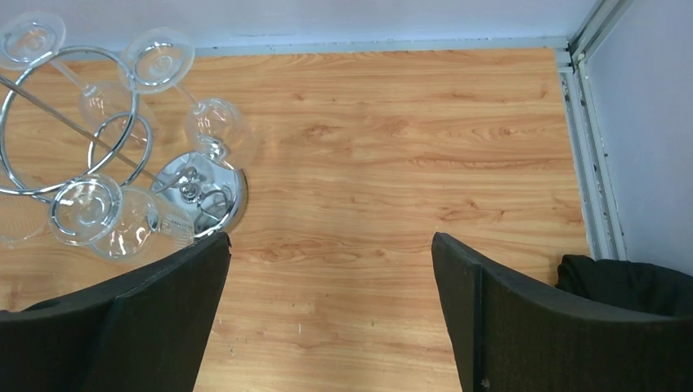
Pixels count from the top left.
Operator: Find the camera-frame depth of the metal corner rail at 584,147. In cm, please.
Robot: 50.0
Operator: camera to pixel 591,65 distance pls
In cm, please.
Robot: 55.1
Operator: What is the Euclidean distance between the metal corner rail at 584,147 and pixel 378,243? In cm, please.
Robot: 33.0
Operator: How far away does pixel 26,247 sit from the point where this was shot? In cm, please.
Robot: 51.8
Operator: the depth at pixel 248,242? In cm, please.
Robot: 48.5
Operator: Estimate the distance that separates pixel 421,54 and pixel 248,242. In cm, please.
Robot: 39.7
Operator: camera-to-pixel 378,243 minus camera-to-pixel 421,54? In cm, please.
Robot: -9.8
